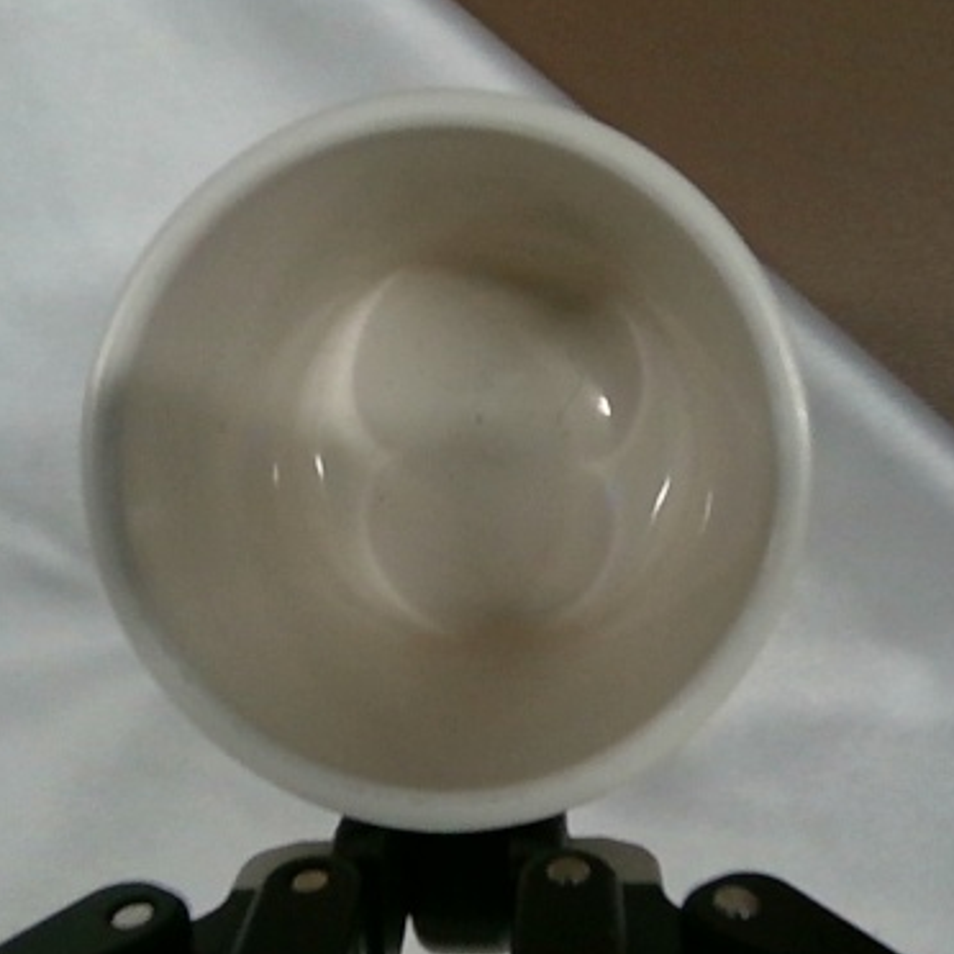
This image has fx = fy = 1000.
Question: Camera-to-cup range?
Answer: Its depth is about 7.3 inches.

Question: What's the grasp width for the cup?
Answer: It's about 3.8 inches across.

